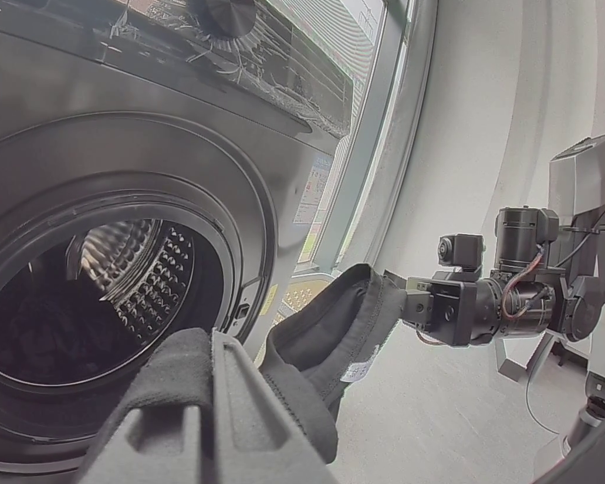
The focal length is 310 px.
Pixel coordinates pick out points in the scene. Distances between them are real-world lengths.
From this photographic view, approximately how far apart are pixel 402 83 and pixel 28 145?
2384 mm

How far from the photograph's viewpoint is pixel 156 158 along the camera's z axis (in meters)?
0.221

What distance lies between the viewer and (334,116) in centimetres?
40.8

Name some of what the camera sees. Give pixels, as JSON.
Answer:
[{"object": "cloth", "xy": [317, 336]}]

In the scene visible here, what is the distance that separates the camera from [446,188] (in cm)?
240.1

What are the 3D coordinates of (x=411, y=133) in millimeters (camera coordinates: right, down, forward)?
(850, -765, 2242)

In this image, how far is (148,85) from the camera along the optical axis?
0.586 feet

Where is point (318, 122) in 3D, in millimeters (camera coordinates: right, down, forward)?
(26, -151, 383)

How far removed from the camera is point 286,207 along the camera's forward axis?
41.3 centimetres

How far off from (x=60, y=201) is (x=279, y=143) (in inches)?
9.46

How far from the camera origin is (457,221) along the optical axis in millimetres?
2417

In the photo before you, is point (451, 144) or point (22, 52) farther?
point (451, 144)

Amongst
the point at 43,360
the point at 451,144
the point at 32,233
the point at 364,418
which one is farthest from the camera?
the point at 451,144

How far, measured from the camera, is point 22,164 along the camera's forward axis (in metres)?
0.133

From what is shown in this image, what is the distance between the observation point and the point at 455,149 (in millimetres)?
2331

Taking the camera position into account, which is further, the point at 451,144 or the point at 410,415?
the point at 451,144

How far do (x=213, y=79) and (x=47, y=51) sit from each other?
0.135m

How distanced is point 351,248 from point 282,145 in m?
2.049
